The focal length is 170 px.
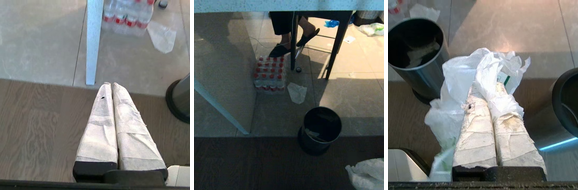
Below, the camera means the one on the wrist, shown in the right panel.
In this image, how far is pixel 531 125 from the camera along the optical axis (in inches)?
24.97

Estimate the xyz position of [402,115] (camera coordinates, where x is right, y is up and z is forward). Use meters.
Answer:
(-0.361, -0.092, 0.746)

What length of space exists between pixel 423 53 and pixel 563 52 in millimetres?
666

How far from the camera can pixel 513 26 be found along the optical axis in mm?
925

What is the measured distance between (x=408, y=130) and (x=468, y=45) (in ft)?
1.66

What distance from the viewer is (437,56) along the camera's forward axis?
50.6 cm

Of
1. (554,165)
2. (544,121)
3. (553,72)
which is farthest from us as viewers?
(553,72)

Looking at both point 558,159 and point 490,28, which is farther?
point 490,28

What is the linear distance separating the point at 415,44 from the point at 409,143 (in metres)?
0.41

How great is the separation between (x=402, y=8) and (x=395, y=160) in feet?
2.70

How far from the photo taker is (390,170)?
1.424 feet

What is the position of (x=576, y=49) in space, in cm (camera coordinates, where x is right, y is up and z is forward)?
(46.3, 22.4, 87.4)

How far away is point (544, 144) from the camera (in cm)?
63.1

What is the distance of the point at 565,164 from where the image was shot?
0.68m

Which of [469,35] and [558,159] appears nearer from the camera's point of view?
[558,159]

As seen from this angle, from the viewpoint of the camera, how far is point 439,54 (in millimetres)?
510

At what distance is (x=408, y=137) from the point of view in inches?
28.06

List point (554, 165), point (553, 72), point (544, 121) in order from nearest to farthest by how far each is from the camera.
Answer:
point (544, 121) < point (554, 165) < point (553, 72)

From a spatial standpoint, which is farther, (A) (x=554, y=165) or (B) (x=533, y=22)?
(B) (x=533, y=22)

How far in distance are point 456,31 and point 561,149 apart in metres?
0.74

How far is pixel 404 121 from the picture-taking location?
737 mm

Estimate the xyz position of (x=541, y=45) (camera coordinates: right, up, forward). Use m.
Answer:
(0.293, 0.251, 0.883)
